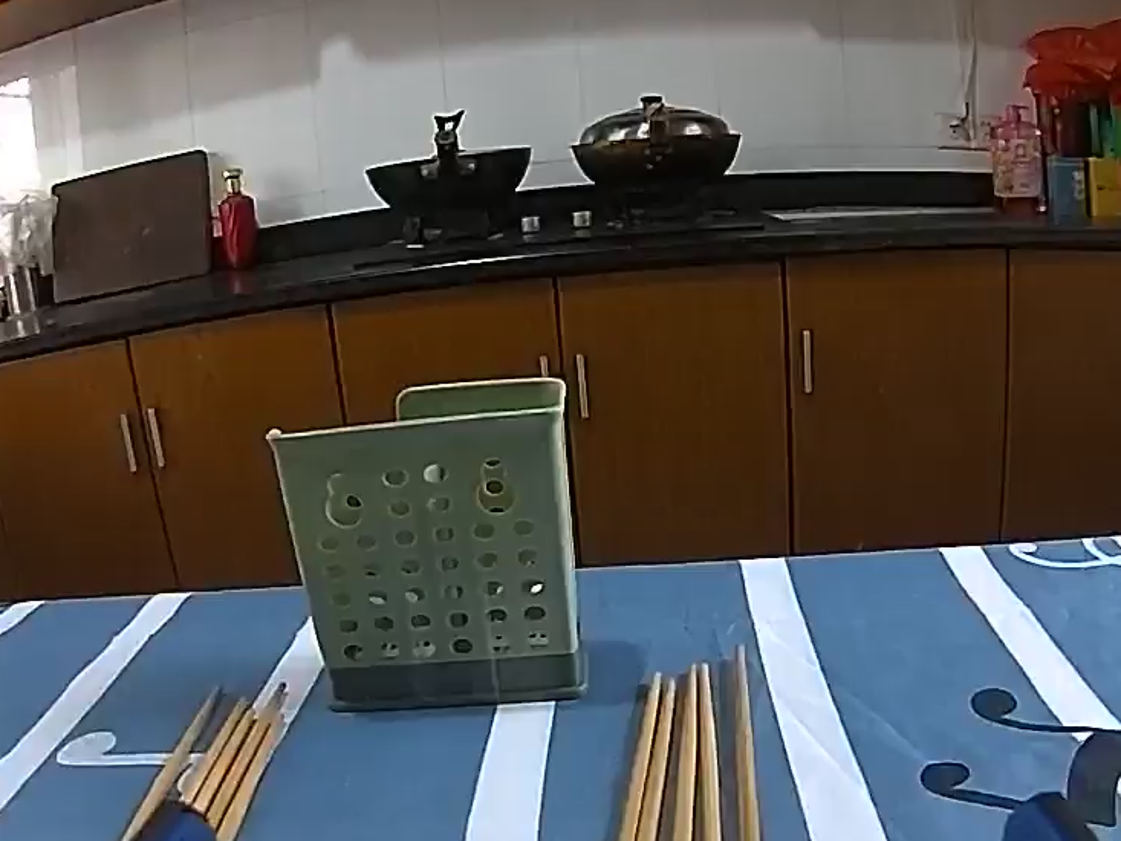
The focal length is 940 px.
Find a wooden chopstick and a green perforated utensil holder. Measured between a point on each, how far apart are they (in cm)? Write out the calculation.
Wooden chopstick: at (640, 763), depth: about 38.9 cm
Green perforated utensil holder: at (436, 549), depth: about 42.6 cm
Offset in the image plane: about 12.9 cm
Depth offset = 42.6 - 38.9 = 3.7 cm
Distance = sqrt(offset in the image plane^2 + depth offset^2) = sqrt(12.9^2 + 3.7^2) = 13.4 cm
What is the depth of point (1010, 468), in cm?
166.8
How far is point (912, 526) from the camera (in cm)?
170.3
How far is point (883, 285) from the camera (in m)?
1.534
